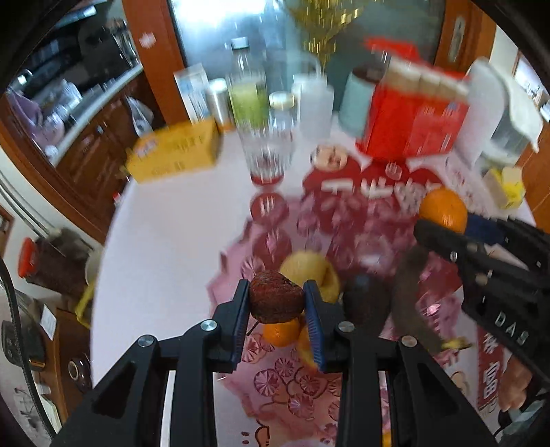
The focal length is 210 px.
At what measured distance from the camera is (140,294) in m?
0.260

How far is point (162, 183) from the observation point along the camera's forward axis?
358 millimetres

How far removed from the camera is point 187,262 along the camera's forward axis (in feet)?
0.922

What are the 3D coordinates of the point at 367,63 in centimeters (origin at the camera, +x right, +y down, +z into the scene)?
(20.3, -36.7, 31.4)

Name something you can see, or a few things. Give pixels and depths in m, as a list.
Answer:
- pink bowl [293, 395]: 0.165 m
- brown fruit [276, 301]: 0.103 m

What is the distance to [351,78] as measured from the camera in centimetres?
30.4

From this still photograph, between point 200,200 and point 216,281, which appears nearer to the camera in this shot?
point 216,281

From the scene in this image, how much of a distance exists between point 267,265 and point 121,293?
24.1 cm

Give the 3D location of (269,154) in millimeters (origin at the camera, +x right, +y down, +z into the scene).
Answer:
(-7, -137, 348)

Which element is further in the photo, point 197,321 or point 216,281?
point 197,321

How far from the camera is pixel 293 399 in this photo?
6.29 inches

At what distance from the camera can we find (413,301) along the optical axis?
18.0 centimetres

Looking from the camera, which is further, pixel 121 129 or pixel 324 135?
pixel 121 129

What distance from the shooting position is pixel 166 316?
24.5 centimetres

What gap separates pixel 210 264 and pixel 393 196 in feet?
1.019

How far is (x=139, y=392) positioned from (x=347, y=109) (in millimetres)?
476

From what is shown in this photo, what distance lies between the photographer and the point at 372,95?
0.933 feet

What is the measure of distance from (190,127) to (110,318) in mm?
379
